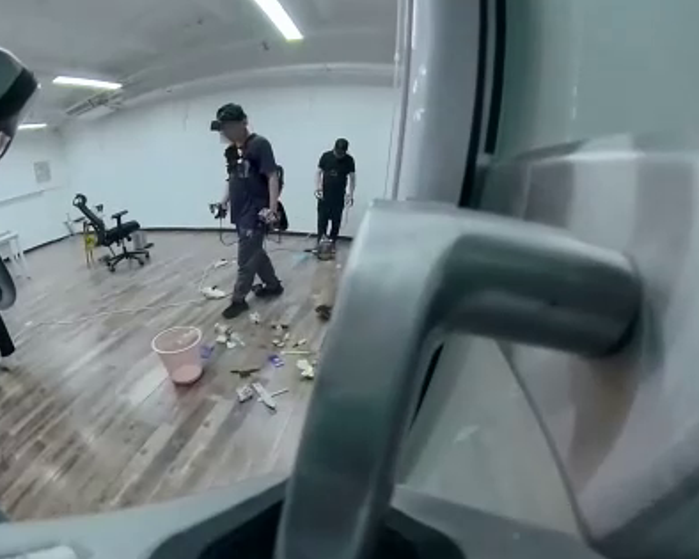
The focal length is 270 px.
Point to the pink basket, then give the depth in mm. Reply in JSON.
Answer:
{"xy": [180, 354], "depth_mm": 1154}

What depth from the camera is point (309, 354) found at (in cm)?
158.6

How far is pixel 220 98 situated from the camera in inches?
147.05

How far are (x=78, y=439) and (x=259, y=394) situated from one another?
962 millimetres

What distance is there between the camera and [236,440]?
93.6 centimetres

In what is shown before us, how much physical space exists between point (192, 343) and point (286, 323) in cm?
71.8

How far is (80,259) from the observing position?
130.49 inches

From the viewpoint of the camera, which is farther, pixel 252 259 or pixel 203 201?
pixel 203 201

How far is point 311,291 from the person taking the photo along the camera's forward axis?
251.1 centimetres

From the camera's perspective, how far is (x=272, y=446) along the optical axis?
93.9 centimetres

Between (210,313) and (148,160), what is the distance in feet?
12.927

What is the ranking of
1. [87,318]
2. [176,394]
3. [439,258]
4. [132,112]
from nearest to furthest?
[439,258] < [176,394] < [87,318] < [132,112]

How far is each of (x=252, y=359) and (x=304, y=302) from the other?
2.814ft

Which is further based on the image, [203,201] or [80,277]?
[203,201]

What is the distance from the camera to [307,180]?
418.2 centimetres

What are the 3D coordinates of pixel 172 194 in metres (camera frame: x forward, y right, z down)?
(4.181, -3.045, -1.638)

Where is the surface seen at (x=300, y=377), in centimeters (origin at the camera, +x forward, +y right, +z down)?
(137.2, -26.3, 52.9)

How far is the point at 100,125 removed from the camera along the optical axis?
3.592 meters

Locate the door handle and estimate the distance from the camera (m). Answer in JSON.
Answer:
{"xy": [456, 306], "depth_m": 0.048}
